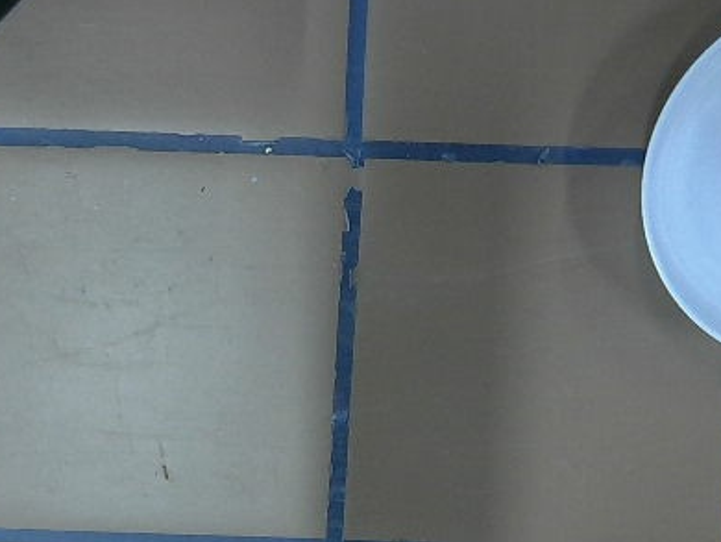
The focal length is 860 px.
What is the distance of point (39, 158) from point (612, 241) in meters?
0.326

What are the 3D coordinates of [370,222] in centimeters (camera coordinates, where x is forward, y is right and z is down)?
(48.7, 0.5, -2.7)

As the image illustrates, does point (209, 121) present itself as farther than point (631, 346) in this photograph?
No

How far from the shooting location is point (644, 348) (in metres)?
0.515

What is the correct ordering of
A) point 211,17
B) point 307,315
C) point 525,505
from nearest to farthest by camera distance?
point 211,17 → point 307,315 → point 525,505

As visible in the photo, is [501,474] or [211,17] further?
[501,474]

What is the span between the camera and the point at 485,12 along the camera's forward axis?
0.474 meters

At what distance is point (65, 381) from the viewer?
0.486m

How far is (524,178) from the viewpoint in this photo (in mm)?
491

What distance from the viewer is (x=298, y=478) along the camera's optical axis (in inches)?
20.04

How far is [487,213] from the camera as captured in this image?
1.617 ft

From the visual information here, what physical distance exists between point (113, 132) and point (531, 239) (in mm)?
242

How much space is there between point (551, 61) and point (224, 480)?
0.993ft

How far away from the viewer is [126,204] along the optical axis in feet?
1.550

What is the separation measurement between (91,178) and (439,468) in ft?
0.866

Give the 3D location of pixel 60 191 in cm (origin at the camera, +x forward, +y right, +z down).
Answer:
(46.7, -16.8, -4.5)

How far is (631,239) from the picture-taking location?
503 mm

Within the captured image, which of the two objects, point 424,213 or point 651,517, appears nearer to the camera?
point 424,213

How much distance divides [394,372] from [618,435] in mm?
138

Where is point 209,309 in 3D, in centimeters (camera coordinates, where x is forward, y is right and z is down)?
(48.7, -8.7, 2.2)

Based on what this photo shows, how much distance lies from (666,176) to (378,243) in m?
0.160

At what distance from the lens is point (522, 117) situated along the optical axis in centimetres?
48.5

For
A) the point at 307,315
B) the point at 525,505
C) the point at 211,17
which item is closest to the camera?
the point at 211,17
